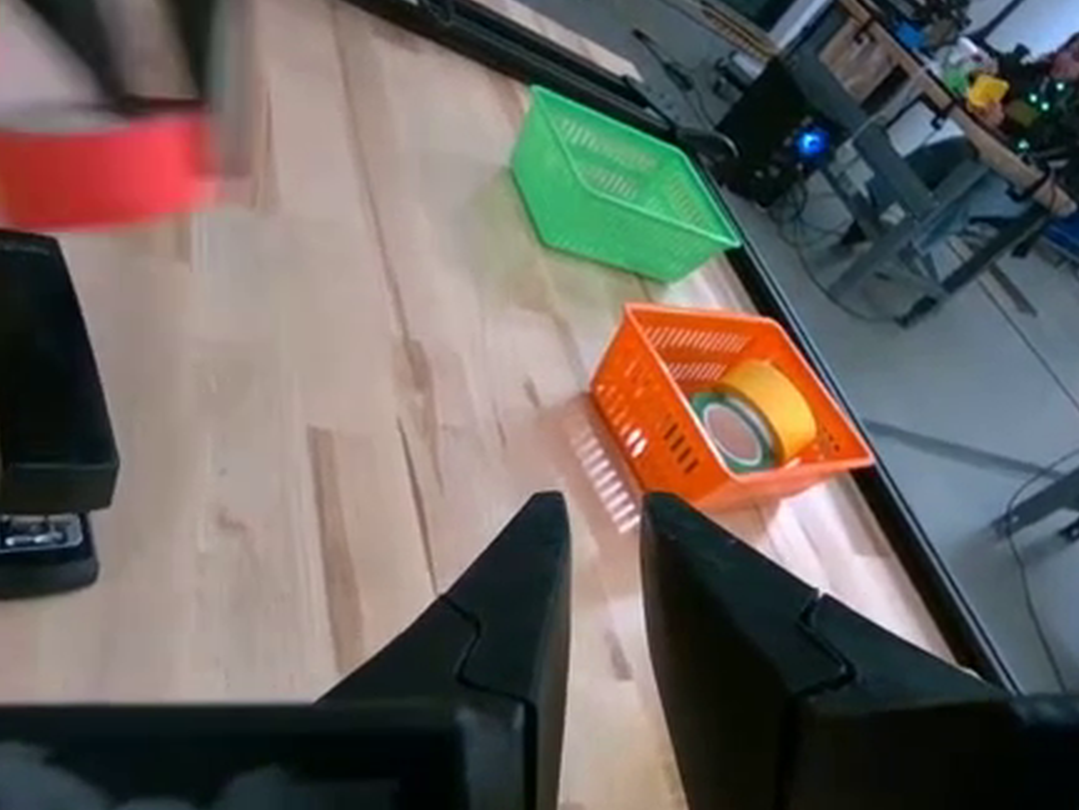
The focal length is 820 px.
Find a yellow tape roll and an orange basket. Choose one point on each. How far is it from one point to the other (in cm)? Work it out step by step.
Yellow tape roll: pixel (753, 378), depth ~ 47.5 cm
Orange basket: pixel (675, 456), depth ~ 40.8 cm
Gap across the image ~ 6.9 cm
Depth gap = 47.5 - 40.8 = 6.7 cm
Distance = sqrt(gap across the image**2 + depth gap**2) = sqrt(6.9**2 + 6.7**2) = 9.6 cm
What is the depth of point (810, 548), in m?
0.490
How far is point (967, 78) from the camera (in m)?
3.257
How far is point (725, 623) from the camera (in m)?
0.072
